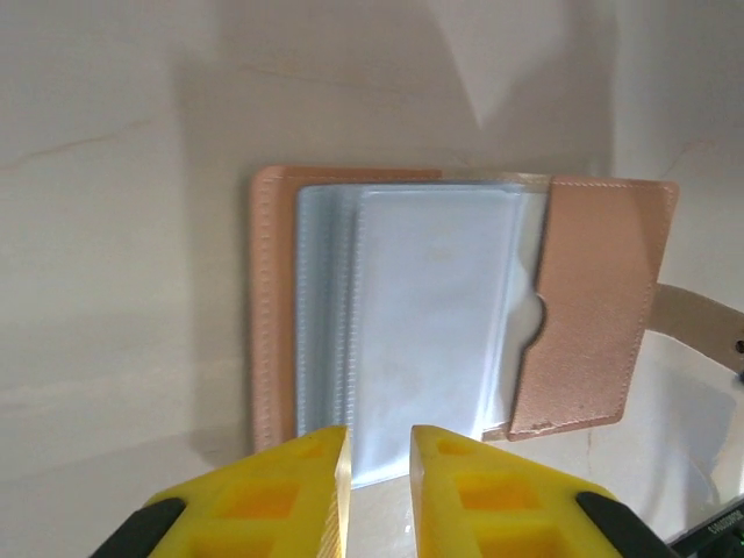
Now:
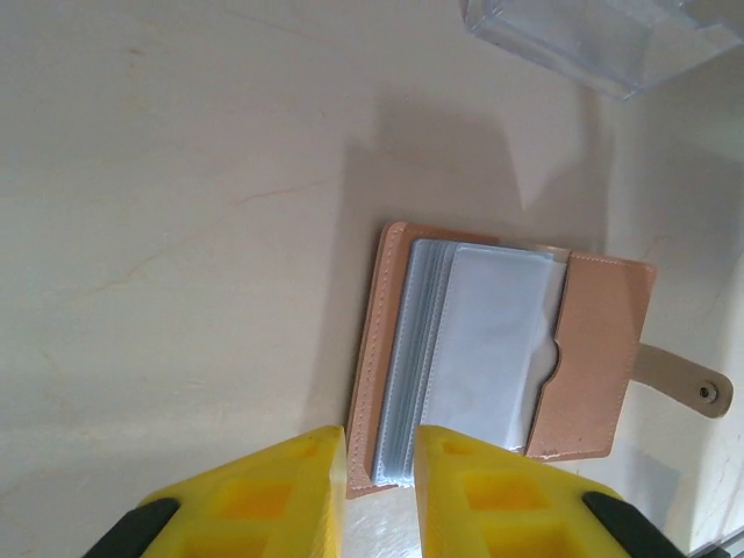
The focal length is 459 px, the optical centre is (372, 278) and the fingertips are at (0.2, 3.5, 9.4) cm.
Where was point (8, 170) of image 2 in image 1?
out of view
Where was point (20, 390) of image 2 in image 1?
out of view
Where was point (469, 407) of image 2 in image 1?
[416, 391]
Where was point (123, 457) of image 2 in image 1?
out of view
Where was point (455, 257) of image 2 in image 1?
[360, 207]
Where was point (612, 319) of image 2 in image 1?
[617, 259]
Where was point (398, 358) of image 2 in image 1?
[302, 345]
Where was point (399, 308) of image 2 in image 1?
[293, 281]
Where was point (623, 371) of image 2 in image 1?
[636, 322]
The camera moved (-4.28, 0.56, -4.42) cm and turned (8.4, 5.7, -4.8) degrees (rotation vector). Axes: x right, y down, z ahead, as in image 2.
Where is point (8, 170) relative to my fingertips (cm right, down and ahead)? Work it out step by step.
Same point in image 1: out of view, so can't triangulate
Estimated depth ≈ 10.3 cm
Right of the camera ≈ -8.3 cm
Down from the camera ≈ -2.5 cm
Offset = (right, down, depth) - fingertips = (-8.3, -2.5, 10.3) - (0.2, 3.5, 9.4) = (-8.5, -6.0, 0.9) cm
If I closed now, would that point be between the fingertips? no
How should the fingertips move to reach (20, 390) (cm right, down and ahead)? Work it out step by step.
Same point in image 1: out of view, so can't triangulate
Estimated depth ≈ 11.3 cm
Right of the camera = (x - centre x) × depth / focal length = (20 - 372) × 11.3 / 459 = -8.7 cm
Down from the camera = (y - centre y) × depth / focal length = (390 - 278) × 11.3 / 459 = 2.8 cm
Offset = (right, down, depth) - fingertips = (-8.7, 2.8, 11.3) - (0.2, 3.5, 9.4) = (-8.9, -0.7, 1.9) cm
If I closed now, would that point be between the fingertips? no
